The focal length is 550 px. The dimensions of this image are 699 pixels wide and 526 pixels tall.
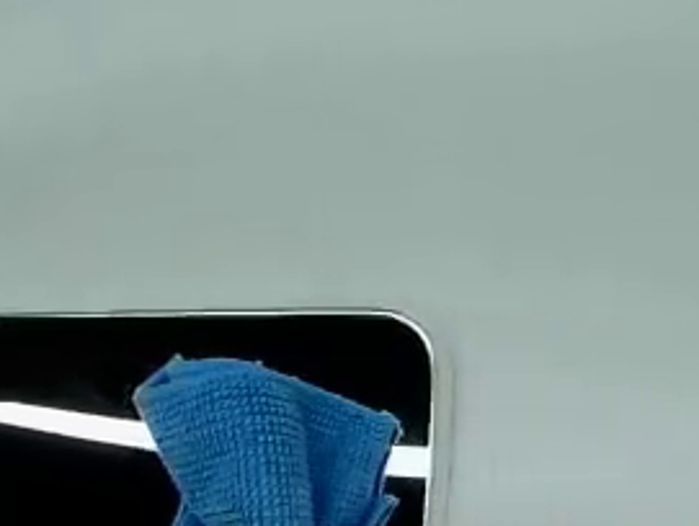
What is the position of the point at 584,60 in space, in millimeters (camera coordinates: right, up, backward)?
(102, 87, -205)

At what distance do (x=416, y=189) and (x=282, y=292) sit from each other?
0.188 feet

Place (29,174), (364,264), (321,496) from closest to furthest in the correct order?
(321,496) < (364,264) < (29,174)

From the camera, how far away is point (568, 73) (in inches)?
7.95

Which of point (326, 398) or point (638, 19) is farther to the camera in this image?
point (638, 19)

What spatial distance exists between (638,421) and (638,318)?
0.102ft

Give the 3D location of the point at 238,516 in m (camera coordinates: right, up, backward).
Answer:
(-0.020, -0.049, -0.094)

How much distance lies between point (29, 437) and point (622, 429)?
7.37 inches

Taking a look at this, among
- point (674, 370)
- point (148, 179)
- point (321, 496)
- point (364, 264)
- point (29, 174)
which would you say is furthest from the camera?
point (29, 174)

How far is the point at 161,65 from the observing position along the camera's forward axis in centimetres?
25.3

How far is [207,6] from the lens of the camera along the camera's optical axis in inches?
10.88

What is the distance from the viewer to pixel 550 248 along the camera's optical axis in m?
0.16

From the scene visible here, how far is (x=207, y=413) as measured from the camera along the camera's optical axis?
0.10 m

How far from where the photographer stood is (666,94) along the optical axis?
0.19 m

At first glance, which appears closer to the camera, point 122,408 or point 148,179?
point 122,408

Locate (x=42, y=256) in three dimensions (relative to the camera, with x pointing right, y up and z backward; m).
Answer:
(-0.127, 0.005, -0.200)

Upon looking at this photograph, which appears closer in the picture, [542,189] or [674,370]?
[674,370]

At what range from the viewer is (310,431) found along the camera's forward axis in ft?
0.36

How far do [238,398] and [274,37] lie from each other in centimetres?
19.7

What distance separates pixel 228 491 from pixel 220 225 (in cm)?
11.2

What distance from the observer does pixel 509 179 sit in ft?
0.59

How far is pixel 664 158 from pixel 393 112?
105mm

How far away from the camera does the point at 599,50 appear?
0.680ft
